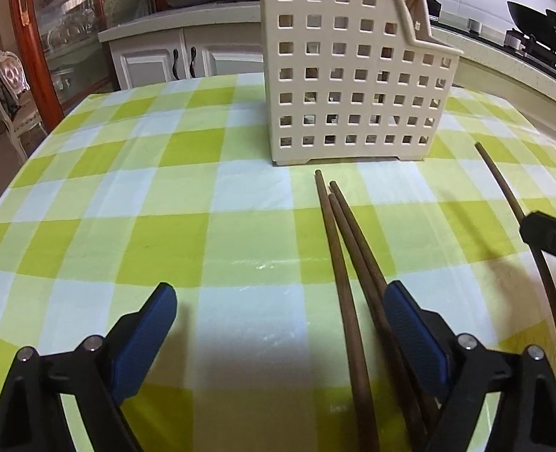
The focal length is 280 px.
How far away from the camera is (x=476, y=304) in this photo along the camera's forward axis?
132mm

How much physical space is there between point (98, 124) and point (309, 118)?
28.7 centimetres

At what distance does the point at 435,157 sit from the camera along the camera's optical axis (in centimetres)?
22.7

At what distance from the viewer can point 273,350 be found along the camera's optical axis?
12.6cm

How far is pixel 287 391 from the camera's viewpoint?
4.41 inches

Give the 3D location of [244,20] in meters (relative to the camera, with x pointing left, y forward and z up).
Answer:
(0.075, 0.477, 0.443)

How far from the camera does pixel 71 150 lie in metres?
0.26

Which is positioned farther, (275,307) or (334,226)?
(334,226)

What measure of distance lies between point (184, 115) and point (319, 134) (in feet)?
0.57

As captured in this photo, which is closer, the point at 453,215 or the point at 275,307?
the point at 275,307

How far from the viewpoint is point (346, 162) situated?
0.718 ft

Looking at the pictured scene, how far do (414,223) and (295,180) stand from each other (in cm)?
9.2

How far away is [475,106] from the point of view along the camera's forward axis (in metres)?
0.33

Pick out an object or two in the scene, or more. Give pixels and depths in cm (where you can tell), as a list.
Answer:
- chair (8, 82)
- black wok (551, 32)
- cream perforated utensil basket (345, 73): 15.7 cm

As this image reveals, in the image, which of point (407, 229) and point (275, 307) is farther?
point (407, 229)

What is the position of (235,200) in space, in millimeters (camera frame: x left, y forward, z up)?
(30, 192, 17)

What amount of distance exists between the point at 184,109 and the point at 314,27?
211 mm

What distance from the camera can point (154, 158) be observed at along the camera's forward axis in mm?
231
